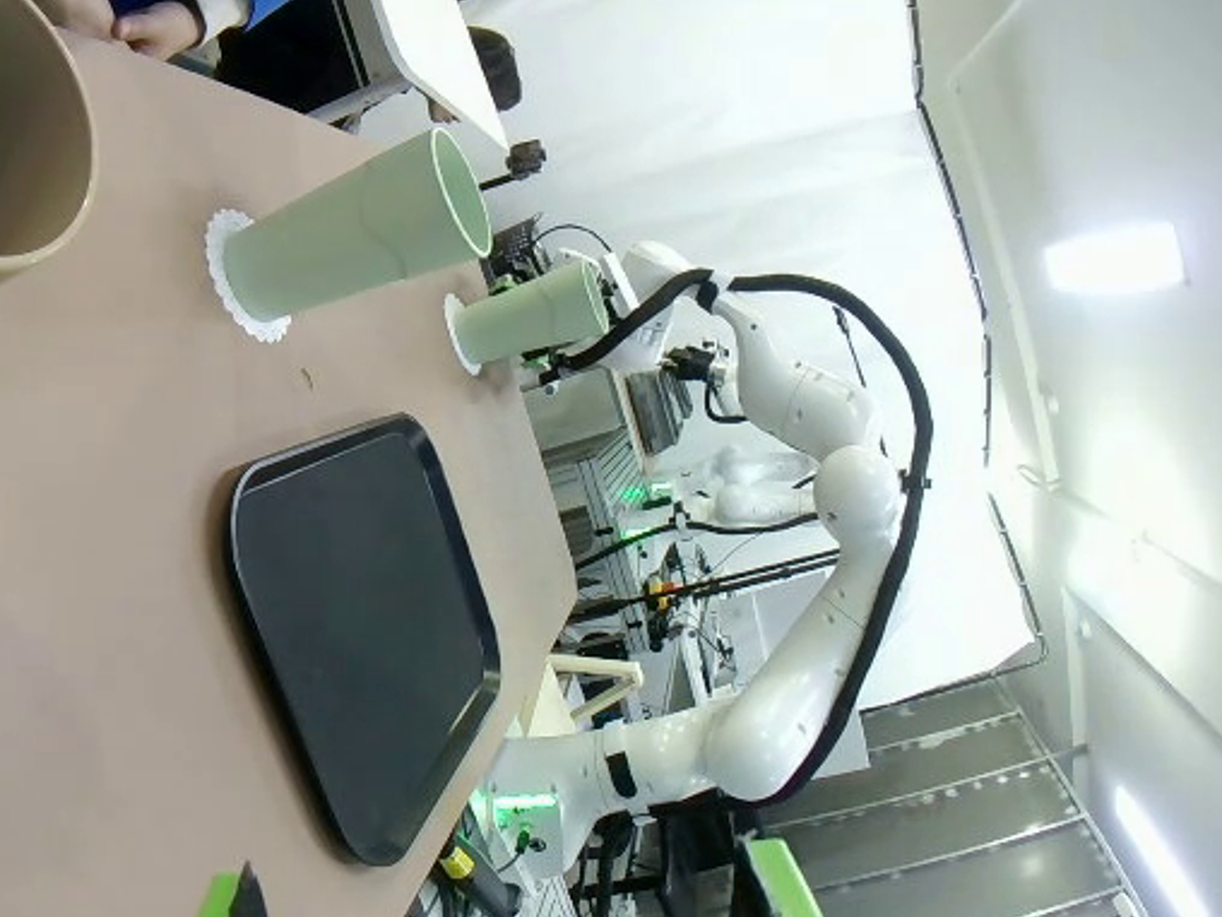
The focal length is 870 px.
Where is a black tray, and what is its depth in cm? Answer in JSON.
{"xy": [366, 619], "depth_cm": 59.6}
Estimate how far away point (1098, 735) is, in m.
3.471
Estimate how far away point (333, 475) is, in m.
0.597
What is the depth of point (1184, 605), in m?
2.507
